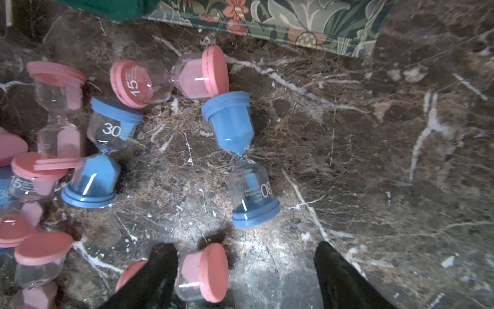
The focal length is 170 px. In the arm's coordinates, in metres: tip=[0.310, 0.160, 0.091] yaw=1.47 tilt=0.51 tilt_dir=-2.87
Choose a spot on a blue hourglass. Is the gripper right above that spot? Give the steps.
Blue hourglass: pixel (232, 125)
Where the gripper would land: (256, 226)
Gap right in the picture ≈ -0.021 m
Gap up in the picture ≈ 0.072 m
Picture right, in the arm's axes = (cos(yaw), sin(yaw)) = (cos(1.47), sin(1.47)) = (0.101, 0.995)
Picture up, in the arm's axes = (-sin(yaw), cos(yaw)) = (-0.995, 0.101)
Move = gap right * picture right + gap up * picture up = -0.021 * (0.101, 0.995) + 0.072 * (-0.995, 0.101) = (-0.074, -0.014) m
New position = tip + move = (0.310, 0.160) + (-0.074, -0.014) = (0.236, 0.146) m
Distance to move = sqrt((-0.074)^2 + (-0.014)^2) = 0.075 m
Lined up (within 0.02 m)? 0.075 >= 0.02, so no
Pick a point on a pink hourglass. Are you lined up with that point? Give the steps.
Pink hourglass: pixel (197, 72)
Where the gripper would land: (256, 226)
Gap right in the picture ≈ -0.050 m
Gap up in the picture ≈ 0.114 m
Picture right, in the arm's axes = (cos(yaw), sin(yaw)) = (cos(1.47), sin(1.47)) = (0.101, 0.995)
Picture up, in the arm's axes = (-sin(yaw), cos(yaw)) = (-0.995, 0.101)
Move = gap right * picture right + gap up * picture up = -0.050 * (0.101, 0.995) + 0.114 * (-0.995, 0.101) = (-0.118, -0.038) m
New position = tip + move = (0.310, 0.160) + (-0.118, -0.038) = (0.192, 0.122) m
Distance to move = sqrt((-0.118)^2 + (-0.038)^2) = 0.124 m
Lined up (within 0.02 m)? 0.124 >= 0.02, so no
